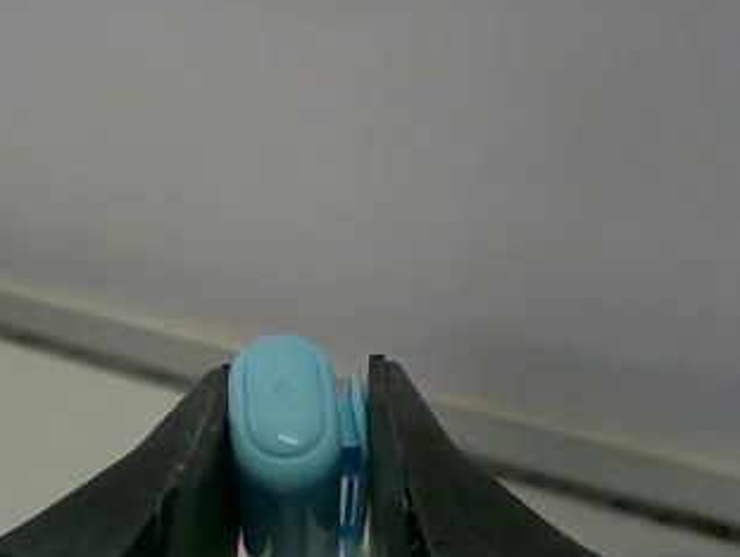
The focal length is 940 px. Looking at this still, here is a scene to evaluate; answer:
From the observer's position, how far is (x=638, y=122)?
290mm

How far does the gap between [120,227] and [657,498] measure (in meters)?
0.283

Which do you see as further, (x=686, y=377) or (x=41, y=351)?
(x=41, y=351)

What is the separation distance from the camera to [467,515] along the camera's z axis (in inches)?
3.43

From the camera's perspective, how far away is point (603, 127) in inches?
11.70

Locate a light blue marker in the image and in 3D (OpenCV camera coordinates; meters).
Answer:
(289, 427), at (-0.010, 0.019, 0.119)

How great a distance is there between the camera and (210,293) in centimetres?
48.1

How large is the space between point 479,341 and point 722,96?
174mm

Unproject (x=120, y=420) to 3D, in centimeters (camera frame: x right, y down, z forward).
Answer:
(-13.1, 7.4, 49.0)

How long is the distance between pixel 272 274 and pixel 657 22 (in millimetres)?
233

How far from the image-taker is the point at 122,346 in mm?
538

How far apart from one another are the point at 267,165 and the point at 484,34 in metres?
0.124

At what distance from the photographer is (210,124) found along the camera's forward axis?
375 millimetres

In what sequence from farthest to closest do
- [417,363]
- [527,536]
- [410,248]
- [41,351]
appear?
1. [41,351]
2. [417,363]
3. [410,248]
4. [527,536]

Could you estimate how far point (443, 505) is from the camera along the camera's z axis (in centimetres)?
9.0

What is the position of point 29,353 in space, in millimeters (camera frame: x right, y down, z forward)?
(-198, 44, 540)

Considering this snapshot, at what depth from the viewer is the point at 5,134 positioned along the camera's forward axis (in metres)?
0.446

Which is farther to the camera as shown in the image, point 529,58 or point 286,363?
point 529,58
